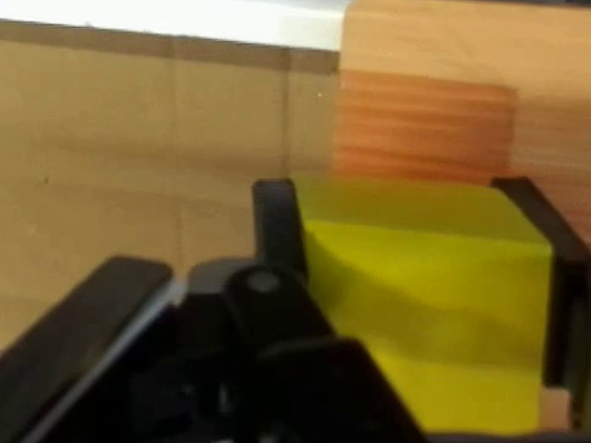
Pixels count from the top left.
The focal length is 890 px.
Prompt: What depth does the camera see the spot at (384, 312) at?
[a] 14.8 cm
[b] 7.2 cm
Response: [a] 14.8 cm

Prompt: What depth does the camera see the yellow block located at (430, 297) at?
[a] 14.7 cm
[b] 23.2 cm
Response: [a] 14.7 cm

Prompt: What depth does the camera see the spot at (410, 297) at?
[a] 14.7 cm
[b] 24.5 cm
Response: [a] 14.7 cm

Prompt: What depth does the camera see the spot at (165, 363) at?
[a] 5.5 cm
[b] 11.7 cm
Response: [b] 11.7 cm

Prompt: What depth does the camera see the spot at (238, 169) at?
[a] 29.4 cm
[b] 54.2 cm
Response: [a] 29.4 cm

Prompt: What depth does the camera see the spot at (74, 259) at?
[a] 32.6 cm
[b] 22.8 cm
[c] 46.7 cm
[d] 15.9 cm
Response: [a] 32.6 cm

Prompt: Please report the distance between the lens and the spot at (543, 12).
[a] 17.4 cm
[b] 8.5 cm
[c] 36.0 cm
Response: [a] 17.4 cm

